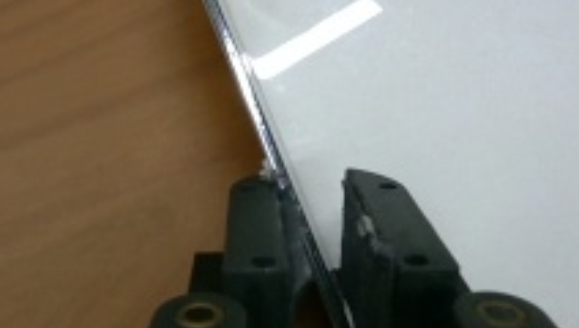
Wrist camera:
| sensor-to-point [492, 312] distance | 69 mm. |
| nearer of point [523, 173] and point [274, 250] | Point [274, 250]. |
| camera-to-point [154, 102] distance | 125 mm. |
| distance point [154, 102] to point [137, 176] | 17 mm. |
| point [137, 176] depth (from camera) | 119 mm. |
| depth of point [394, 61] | 132 mm. |
